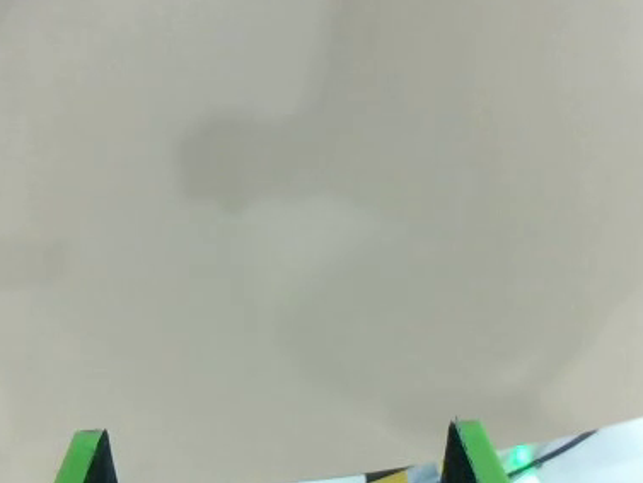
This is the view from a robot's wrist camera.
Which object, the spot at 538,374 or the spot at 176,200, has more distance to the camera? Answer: the spot at 538,374
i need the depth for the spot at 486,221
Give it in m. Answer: roughly 0.284 m
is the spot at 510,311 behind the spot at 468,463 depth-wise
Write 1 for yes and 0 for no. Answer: 1
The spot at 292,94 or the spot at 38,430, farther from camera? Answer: the spot at 38,430
